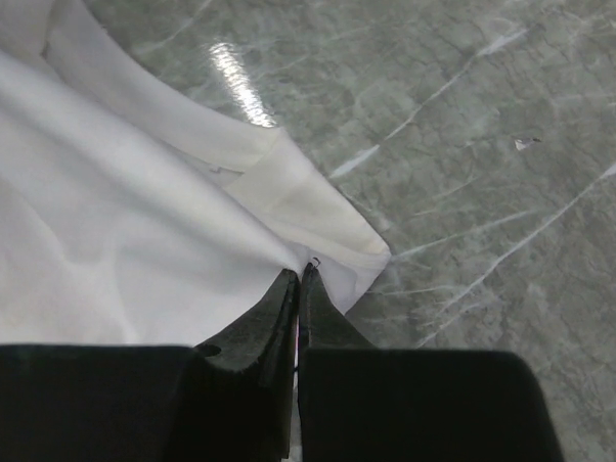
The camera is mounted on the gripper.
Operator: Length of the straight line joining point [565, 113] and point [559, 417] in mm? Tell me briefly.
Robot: About 179 mm.
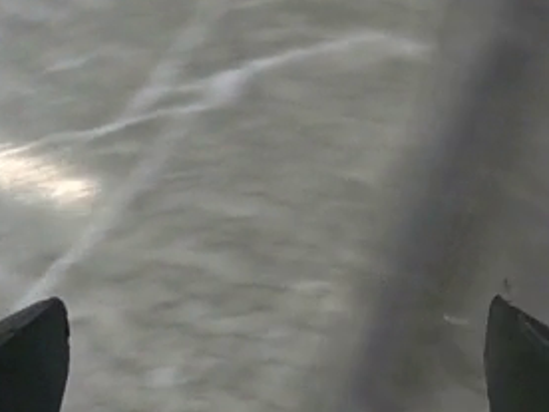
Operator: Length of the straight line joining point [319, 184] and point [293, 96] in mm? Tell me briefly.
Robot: About 44 mm.
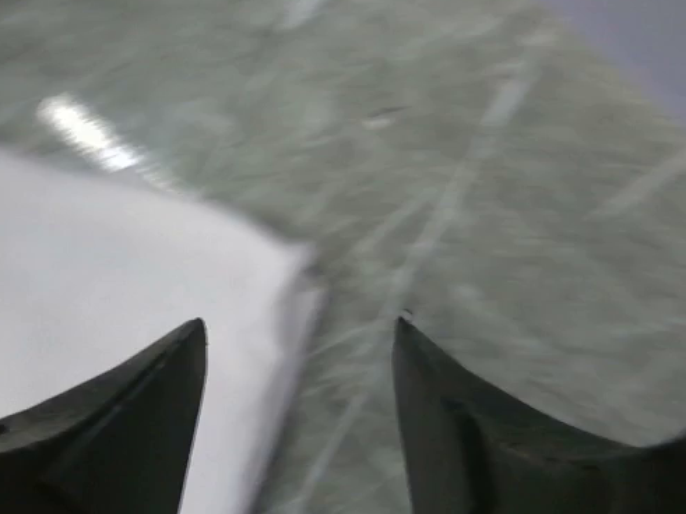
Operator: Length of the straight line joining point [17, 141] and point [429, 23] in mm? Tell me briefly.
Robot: About 188 mm.
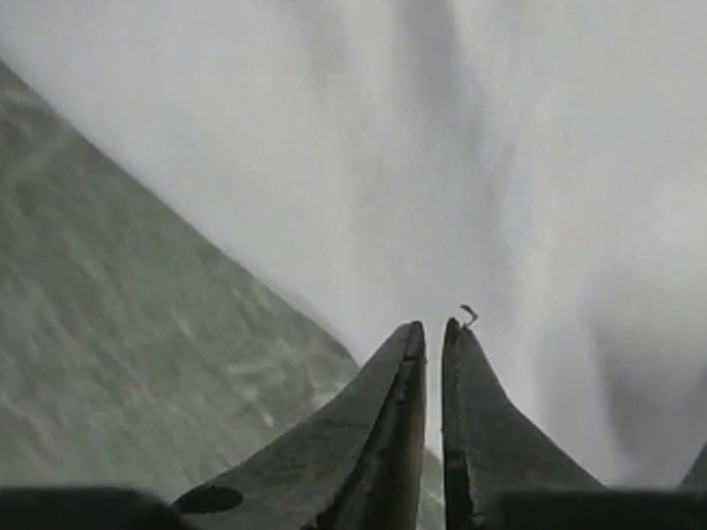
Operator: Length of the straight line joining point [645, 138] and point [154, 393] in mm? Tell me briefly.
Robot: About 227 mm.
